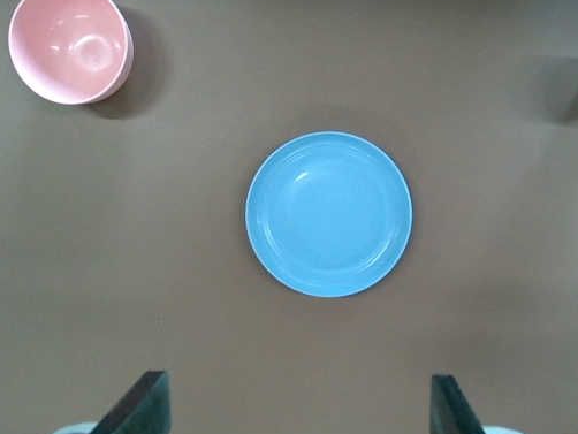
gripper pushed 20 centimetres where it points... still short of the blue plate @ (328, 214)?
Yep
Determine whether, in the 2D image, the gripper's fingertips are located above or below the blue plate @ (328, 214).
Below
